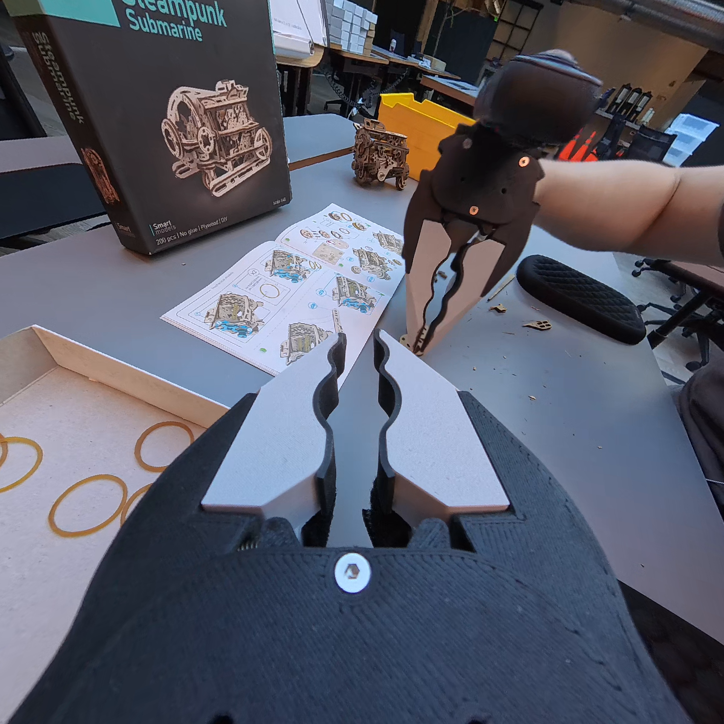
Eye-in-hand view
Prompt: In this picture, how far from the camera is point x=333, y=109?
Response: 398.7 centimetres

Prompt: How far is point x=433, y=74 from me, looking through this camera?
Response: 457.4 centimetres

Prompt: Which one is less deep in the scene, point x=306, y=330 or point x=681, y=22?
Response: Point x=306, y=330

